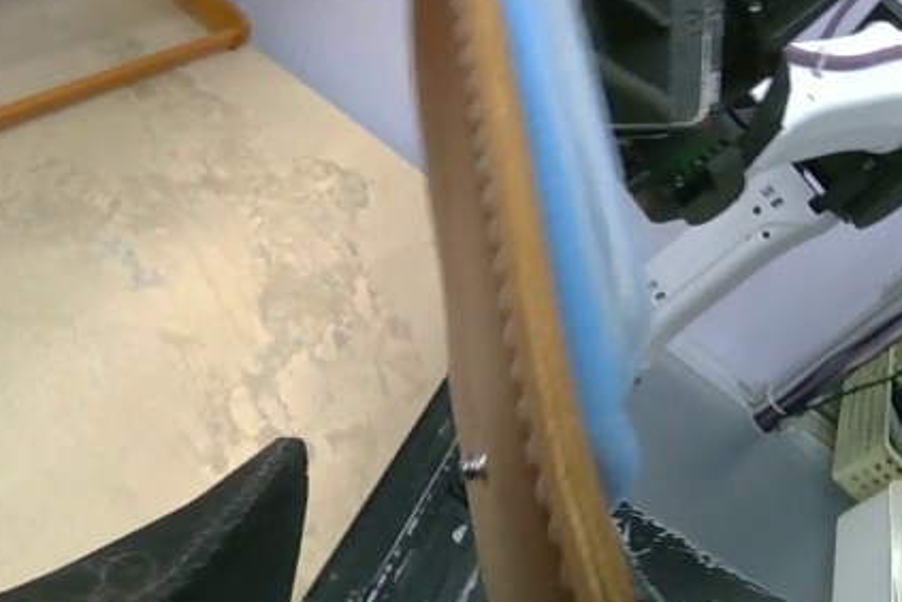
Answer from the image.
My fingers vs the leather at (x=478, y=118): how far apart, left to right? (Unit: centimetres)
=> right: 0.9 centimetres
